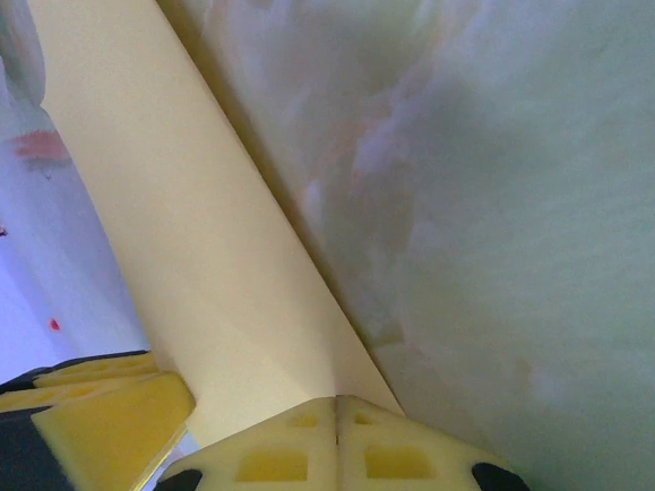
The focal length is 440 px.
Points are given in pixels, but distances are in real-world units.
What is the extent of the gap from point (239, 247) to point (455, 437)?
0.06m

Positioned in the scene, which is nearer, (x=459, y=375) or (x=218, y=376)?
(x=459, y=375)

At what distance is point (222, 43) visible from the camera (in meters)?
0.07

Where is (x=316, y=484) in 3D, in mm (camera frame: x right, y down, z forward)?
(-2, 33, 60)

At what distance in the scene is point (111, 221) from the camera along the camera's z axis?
147 millimetres

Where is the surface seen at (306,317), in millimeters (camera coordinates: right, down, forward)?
(-4, 14, 87)

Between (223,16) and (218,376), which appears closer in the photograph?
(223,16)

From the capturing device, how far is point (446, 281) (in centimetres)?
5.8

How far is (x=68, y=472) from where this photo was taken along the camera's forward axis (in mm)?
115

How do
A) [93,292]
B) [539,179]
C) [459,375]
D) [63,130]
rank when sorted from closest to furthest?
[539,179] < [459,375] < [63,130] < [93,292]

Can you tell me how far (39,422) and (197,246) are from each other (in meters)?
0.07

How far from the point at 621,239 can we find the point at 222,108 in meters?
0.07

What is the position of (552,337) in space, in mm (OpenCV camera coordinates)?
(26, 11, 50)

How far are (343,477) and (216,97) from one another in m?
0.07

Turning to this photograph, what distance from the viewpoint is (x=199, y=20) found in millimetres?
73

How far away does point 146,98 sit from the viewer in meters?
0.10

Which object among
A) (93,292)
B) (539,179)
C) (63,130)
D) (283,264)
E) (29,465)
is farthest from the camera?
(93,292)

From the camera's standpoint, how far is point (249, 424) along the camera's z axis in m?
0.13

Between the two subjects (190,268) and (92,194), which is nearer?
(190,268)

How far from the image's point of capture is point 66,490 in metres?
0.12

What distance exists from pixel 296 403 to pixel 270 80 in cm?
7.4

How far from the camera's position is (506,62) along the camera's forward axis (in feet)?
0.14

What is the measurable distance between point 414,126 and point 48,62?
0.13 m
